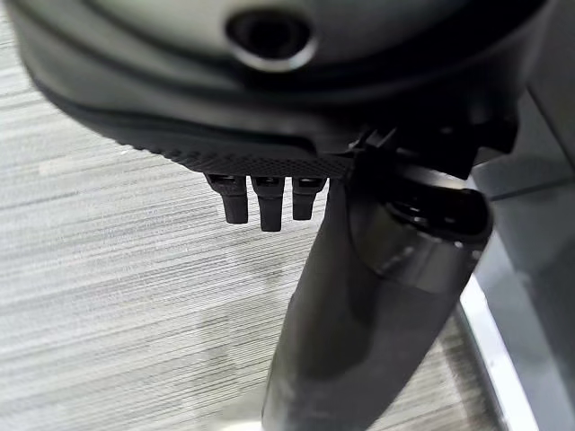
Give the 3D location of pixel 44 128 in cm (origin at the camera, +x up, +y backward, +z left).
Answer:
(22.9, -65.0, 61.1)

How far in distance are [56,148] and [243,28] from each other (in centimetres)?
83.0

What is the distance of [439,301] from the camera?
7.0cm

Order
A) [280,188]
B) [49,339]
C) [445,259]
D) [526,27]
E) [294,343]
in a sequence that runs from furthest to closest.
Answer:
[49,339], [280,188], [294,343], [445,259], [526,27]

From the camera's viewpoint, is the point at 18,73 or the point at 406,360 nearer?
the point at 406,360

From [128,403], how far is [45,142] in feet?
2.001

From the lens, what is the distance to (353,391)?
0.088 metres

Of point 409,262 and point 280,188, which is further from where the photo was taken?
point 280,188

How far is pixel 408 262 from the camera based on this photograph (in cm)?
6.7

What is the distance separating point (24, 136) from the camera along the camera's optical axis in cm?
63.7

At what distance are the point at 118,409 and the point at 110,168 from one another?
50.7 cm

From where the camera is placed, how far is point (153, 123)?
0.200ft

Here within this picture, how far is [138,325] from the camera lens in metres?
0.556

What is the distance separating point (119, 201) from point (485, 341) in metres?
0.791

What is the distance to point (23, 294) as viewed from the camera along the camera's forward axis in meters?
0.545

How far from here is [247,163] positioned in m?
0.079

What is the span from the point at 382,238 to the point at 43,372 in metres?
0.730

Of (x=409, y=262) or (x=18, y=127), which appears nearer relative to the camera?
(x=409, y=262)

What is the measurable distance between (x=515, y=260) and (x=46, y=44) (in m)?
0.642

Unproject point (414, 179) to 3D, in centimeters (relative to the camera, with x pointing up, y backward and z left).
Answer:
(1.2, -7.2, -3.0)

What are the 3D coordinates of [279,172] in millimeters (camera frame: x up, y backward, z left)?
(16, -85, 7)

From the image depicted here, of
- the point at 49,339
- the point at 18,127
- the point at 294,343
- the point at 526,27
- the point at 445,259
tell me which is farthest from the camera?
the point at 18,127

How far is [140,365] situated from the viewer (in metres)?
0.537
